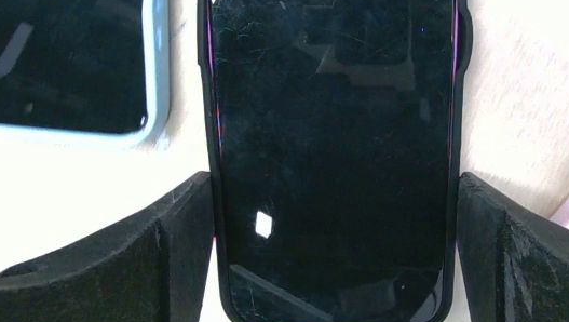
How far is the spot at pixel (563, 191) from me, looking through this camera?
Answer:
5 in.
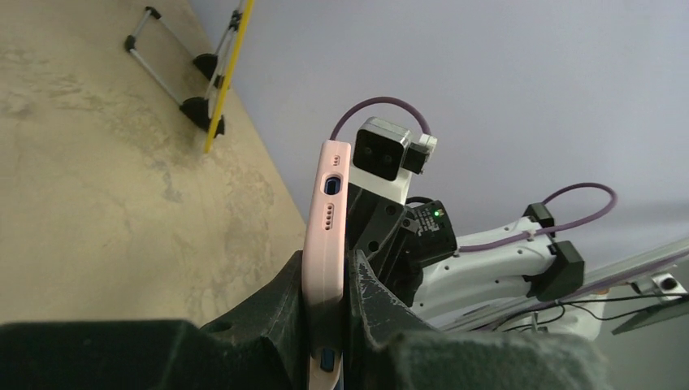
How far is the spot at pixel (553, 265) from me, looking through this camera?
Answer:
17 in.
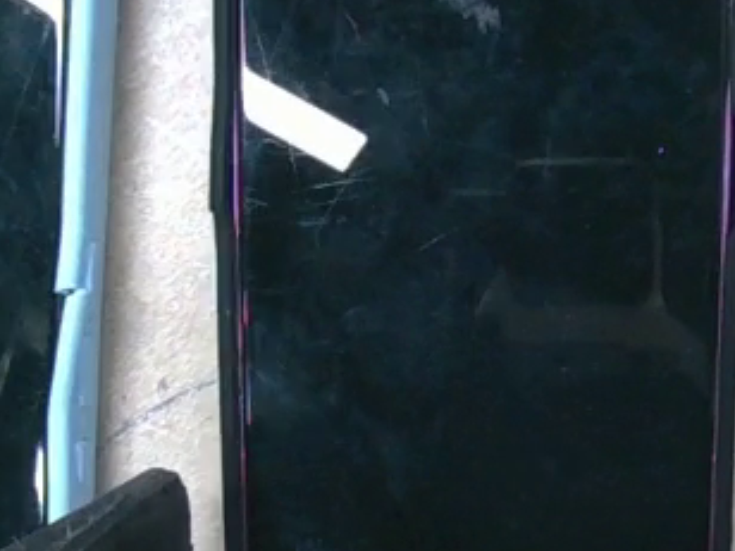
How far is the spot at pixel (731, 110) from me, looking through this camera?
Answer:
6 in.
